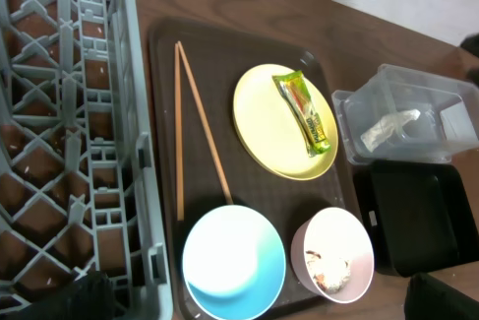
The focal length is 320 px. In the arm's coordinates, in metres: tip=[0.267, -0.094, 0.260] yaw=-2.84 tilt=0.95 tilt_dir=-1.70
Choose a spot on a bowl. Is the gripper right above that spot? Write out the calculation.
Bowl: pixel (234, 254)
Spot straight below the gripper: (116, 299)
Gap right in the image ≈ 0.123 m
Gap up in the image ≈ 0.052 m
Image right, in the arm's axes = (cos(yaw), sin(yaw)) = (cos(-2.84), sin(-2.84)) = (-0.955, -0.297)
Image up, in the arm's axes = (-sin(yaw), cos(yaw)) = (0.297, -0.955)
Move = gap right · image right + gap up · image up = 0.123 · (-0.955, -0.297) + 0.052 · (0.297, -0.955) = (-0.102, -0.086) m
Goal = tip + move = (0.267, -0.094) + (-0.102, -0.086) = (0.165, -0.180) m
Length of the move = √((-0.102)² + (-0.086)²) = 0.133 m
Lined up (within 0.02 m)? 0.133 ≥ 0.02, so no
